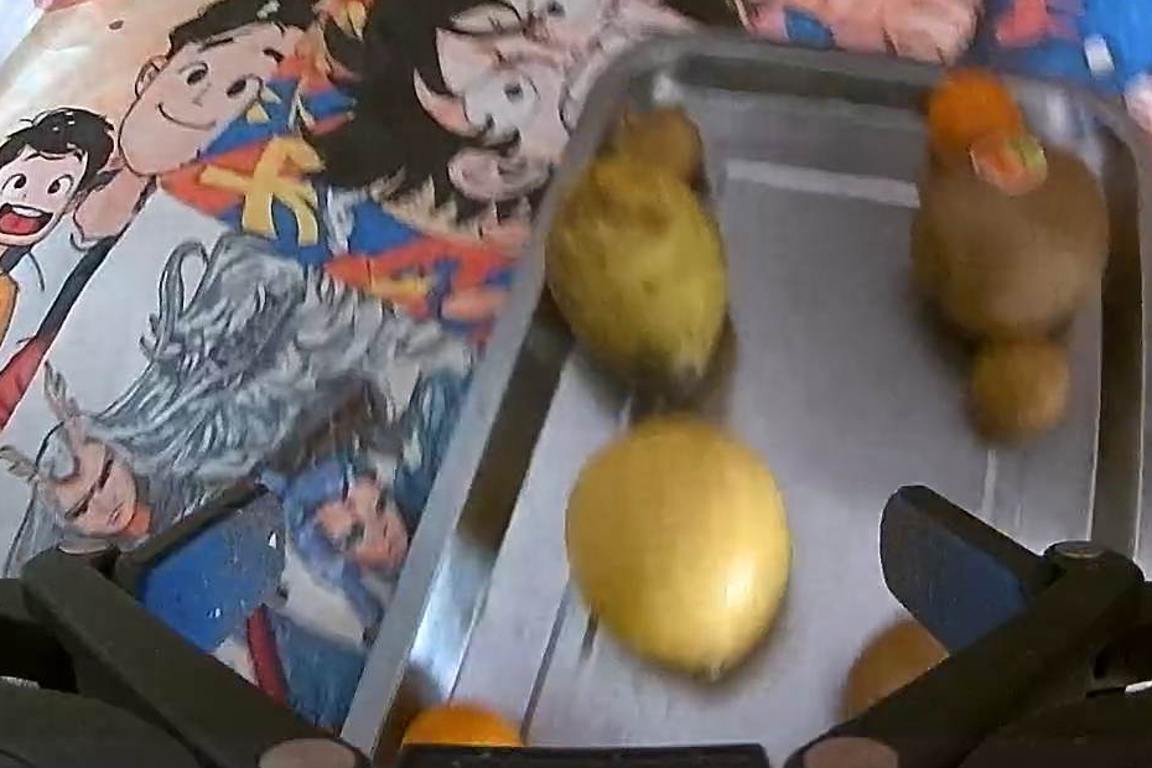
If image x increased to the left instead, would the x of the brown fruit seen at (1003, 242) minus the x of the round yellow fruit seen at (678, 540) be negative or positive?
Negative.

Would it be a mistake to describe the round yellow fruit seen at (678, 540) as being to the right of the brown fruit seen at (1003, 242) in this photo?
Yes.

